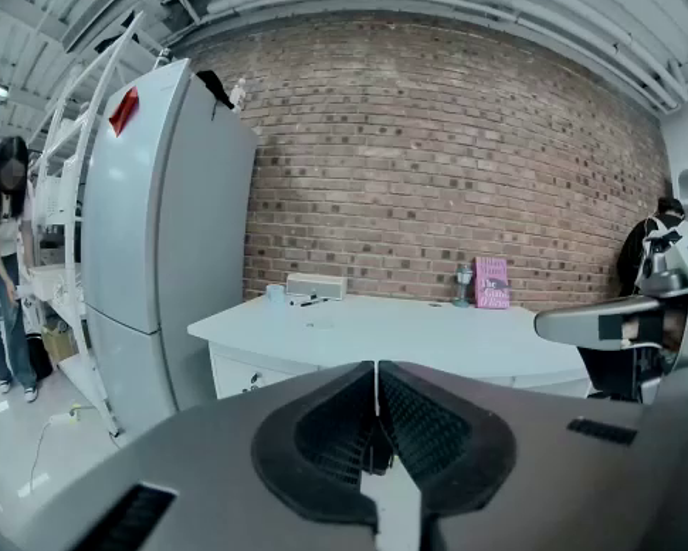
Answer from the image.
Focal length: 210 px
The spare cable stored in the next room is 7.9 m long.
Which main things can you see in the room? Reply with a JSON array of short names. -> ["refrigerator", "white desk", "brick wall", "pink book", "cup", "small box-shaped object", "metal shelving", "people"]
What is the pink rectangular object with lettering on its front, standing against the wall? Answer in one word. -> Book
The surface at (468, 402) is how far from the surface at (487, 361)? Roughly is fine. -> Approx. 493 mm.
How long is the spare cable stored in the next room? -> The spare cable is 7.9 m long.
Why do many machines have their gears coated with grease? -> Grease reduces friction and wear between the gear teeth as they move against each other.
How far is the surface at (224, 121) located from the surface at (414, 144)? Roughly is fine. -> Approx. 855 mm.
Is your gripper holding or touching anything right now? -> No, your gripper does not appear to be holding or touching any object.
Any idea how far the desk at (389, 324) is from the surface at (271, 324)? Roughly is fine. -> Approx. 354 mm.
